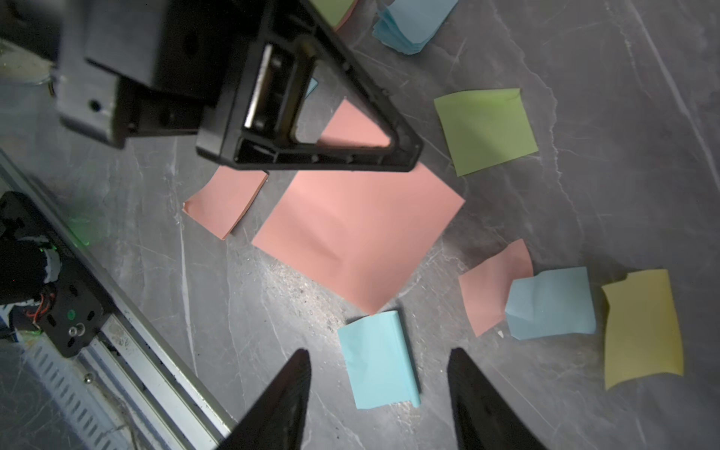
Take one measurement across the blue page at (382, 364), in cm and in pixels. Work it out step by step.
True span ≈ 5.9 cm
Opposite edges: (348, 373), (409, 357)
Apparent span = √((409 - 348)² + (373 - 357)²) = 63 px
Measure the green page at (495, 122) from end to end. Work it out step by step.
True span ≈ 7.3 cm
Opposite edges: (445, 138), (525, 113)
Apparent span = √((525 - 445)² + (138 - 113)²) = 84 px
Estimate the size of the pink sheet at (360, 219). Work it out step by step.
True span ≈ 7.5 cm
Opposite edges: (295, 176), (421, 260)
Apparent span = √((421 - 295)² + (260 - 176)²) = 151 px
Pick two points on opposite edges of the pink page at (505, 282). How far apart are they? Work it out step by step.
True span ≈ 6.9 cm
Opposite edges: (465, 308), (531, 266)
Apparent span = √((531 - 465)² + (308 - 266)²) = 78 px
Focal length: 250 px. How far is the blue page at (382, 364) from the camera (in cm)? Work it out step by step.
Depth = focal length · true span / apparent span = 250 · 5.9 / 63 = 23.4 cm
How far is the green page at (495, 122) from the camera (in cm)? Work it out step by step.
Depth = focal length · true span / apparent span = 250 · 7.3 / 84 = 21.7 cm
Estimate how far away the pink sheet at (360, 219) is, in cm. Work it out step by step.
Depth = focal length · true span / apparent span = 250 · 7.5 / 151 = 12.4 cm
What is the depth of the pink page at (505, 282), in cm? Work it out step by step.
Depth = focal length · true span / apparent span = 250 · 6.9 / 78 = 22.1 cm
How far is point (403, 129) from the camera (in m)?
0.114
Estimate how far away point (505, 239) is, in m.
0.227
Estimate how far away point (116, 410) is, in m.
0.269
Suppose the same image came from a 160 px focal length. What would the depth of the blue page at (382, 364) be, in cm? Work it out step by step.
Depth = focal length · true span / apparent span = 160 · 5.9 / 63 = 15.0 cm
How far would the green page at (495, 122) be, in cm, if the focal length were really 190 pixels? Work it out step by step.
Depth = focal length · true span / apparent span = 190 · 7.3 / 84 = 16.5 cm
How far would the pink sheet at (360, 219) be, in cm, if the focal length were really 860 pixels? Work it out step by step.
Depth = focal length · true span / apparent span = 860 · 7.5 / 151 = 42.7 cm
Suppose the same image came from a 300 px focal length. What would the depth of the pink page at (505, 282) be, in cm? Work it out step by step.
Depth = focal length · true span / apparent span = 300 · 6.9 / 78 = 26.5 cm
